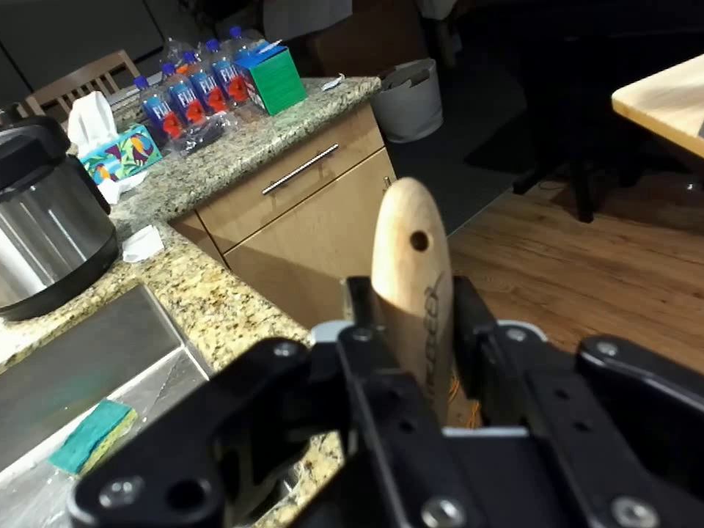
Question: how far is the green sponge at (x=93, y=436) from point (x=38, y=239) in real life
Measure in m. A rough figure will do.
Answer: Straight line: 0.29 m.

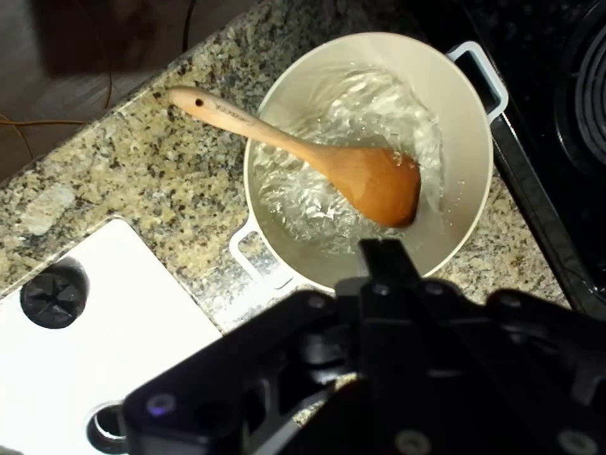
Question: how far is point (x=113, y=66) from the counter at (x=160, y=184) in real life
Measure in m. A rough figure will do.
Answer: Straight line: 0.89 m.

